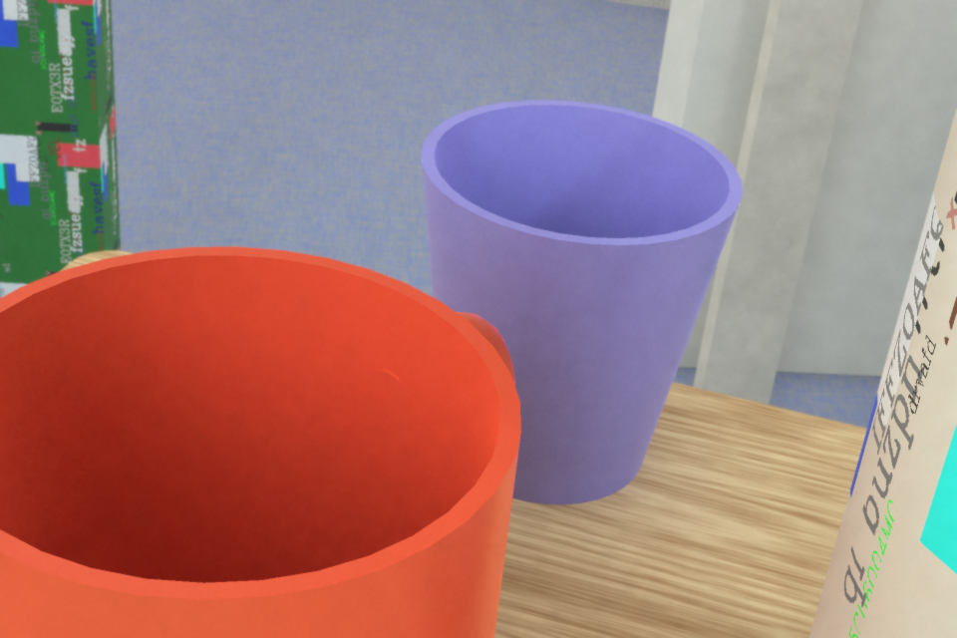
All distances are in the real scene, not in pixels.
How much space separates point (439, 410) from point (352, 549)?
0.045 meters

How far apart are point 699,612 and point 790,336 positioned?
5.764 ft

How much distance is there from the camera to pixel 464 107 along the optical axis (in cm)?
276.4

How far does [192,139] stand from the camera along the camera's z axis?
2.550 metres

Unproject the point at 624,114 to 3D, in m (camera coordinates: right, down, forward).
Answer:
(0.037, -0.052, 0.379)

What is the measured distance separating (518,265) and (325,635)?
0.486 ft

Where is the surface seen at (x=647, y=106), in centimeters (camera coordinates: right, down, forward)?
(31.9, -40.2, 284.5)

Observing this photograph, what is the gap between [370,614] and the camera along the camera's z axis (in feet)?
0.634

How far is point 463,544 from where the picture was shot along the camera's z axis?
201mm

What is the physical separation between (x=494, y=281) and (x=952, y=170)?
5.22 inches

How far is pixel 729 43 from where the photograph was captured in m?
1.826

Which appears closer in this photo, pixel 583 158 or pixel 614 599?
pixel 614 599

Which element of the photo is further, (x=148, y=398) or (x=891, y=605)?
(x=148, y=398)

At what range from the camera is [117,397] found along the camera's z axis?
260 mm

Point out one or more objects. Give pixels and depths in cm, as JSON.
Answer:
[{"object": "mug", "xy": [250, 453], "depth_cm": 27.5}]

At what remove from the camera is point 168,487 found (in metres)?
0.276

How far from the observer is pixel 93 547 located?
0.273 m

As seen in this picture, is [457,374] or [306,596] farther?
[457,374]
